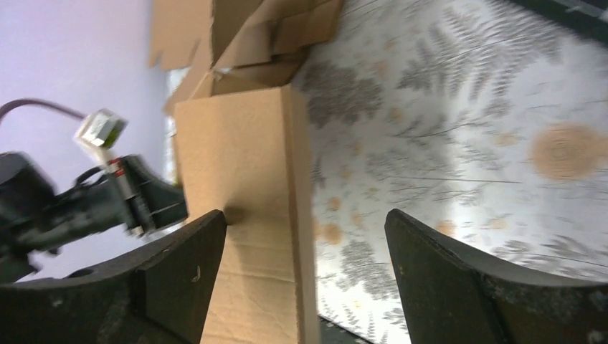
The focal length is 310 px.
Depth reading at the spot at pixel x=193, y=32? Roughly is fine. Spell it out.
sixty-two centimetres
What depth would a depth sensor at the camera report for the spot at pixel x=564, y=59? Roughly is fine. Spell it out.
twenty-five centimetres
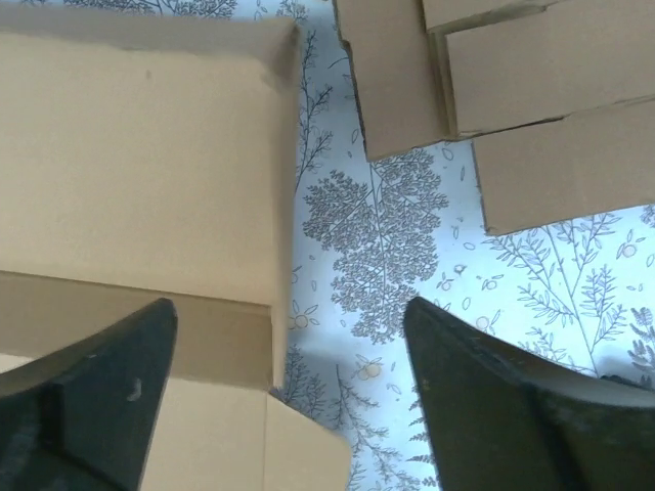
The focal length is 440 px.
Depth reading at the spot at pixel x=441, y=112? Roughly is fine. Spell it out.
twenty-six centimetres
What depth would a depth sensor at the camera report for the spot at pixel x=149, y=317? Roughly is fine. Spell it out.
twelve centimetres
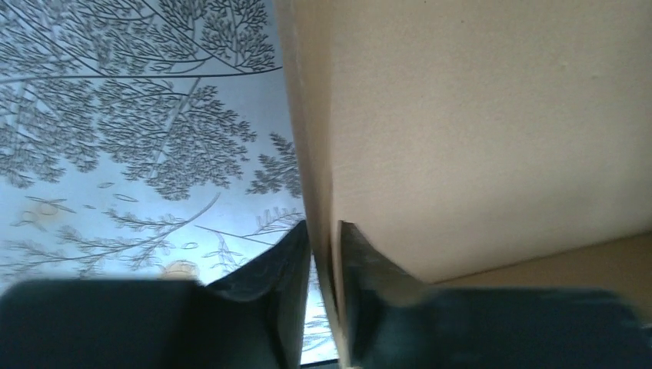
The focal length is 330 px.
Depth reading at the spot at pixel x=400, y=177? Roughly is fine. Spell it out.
seventeen centimetres
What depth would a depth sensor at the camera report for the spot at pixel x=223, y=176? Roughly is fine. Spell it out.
sixteen centimetres
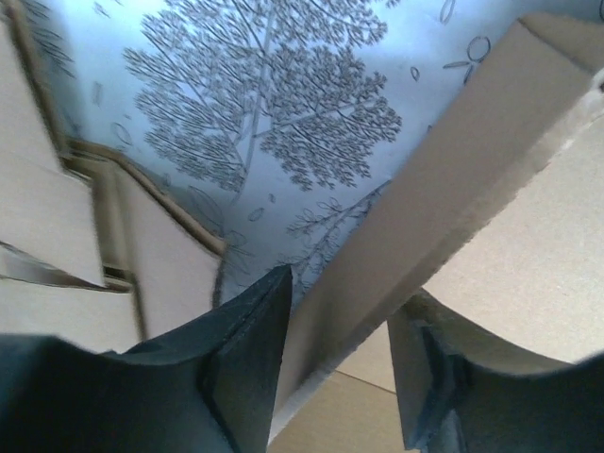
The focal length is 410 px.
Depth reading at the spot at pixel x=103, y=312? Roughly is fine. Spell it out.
twenty centimetres
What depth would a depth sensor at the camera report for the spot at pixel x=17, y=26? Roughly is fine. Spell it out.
eleven centimetres
